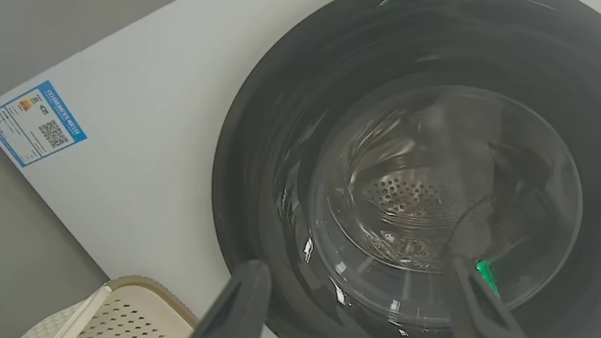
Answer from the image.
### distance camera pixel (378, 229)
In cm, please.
51.9

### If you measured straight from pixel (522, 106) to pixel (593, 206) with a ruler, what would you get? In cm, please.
12.4

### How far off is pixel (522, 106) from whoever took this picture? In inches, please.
15.4

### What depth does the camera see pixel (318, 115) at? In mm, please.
420

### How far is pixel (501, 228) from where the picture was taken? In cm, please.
47.2

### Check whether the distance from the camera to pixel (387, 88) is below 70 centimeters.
yes

